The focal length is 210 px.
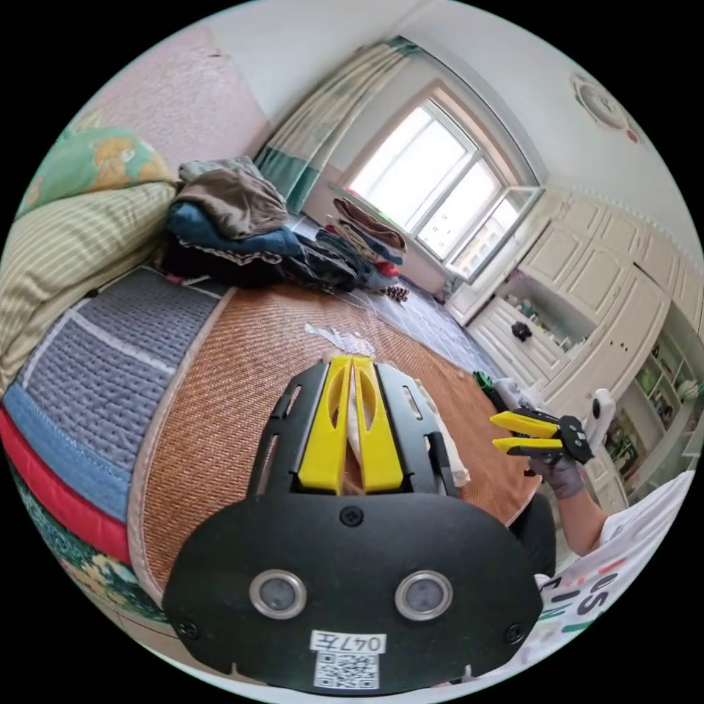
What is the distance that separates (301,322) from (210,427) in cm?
32.5

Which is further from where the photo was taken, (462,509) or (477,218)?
(477,218)

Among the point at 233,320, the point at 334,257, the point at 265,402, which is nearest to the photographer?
the point at 265,402

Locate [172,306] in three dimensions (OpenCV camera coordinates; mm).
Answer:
(-320, -91, 273)

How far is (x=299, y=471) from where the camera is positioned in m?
0.063

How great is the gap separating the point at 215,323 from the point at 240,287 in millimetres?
162

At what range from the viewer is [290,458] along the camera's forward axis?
0.220 feet

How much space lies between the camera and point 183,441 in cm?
16.8

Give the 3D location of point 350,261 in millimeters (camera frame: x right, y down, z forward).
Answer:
(-16, -504, 1008)

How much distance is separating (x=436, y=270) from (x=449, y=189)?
1300 mm

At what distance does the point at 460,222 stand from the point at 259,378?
12.183 ft

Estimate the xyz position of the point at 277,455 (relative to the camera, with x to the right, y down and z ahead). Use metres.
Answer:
(-0.028, 0.035, 0.068)

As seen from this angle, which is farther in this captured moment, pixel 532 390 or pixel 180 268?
pixel 532 390

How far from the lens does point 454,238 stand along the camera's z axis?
9.216 ft

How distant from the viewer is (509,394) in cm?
109.0

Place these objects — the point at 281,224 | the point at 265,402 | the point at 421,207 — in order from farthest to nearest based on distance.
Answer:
the point at 421,207, the point at 281,224, the point at 265,402

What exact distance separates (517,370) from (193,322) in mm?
2588

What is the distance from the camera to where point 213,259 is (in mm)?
338

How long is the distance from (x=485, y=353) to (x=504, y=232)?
180.8 cm

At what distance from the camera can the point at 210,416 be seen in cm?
21.0

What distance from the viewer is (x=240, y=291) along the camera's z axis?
0.422 metres

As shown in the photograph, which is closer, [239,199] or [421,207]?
[239,199]

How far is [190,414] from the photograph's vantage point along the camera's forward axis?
19.3 centimetres
